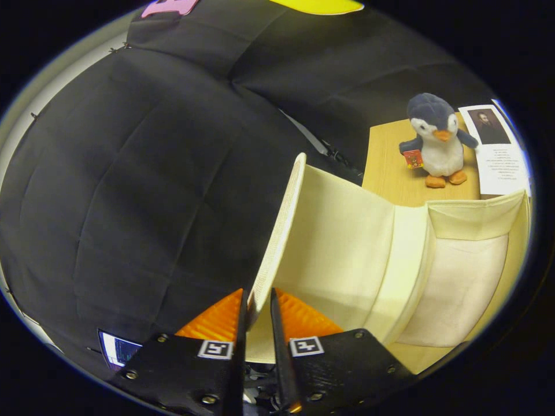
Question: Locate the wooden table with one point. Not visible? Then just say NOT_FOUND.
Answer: 389,167

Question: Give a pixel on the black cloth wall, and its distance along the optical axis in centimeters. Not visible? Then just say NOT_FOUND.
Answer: 124,190, 45.7 cm

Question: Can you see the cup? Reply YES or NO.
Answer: NO.

